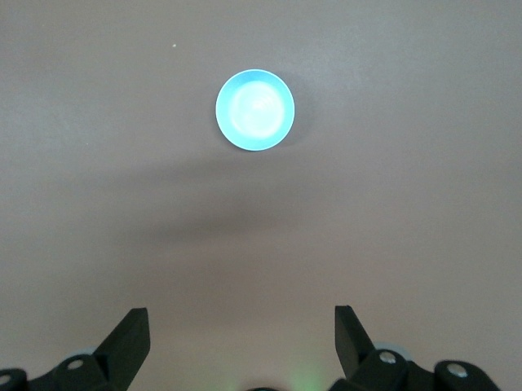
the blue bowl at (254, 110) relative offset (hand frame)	0 cm to the right, 16 cm up, 37 cm forward
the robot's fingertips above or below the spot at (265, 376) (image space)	above
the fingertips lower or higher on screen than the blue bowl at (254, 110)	lower
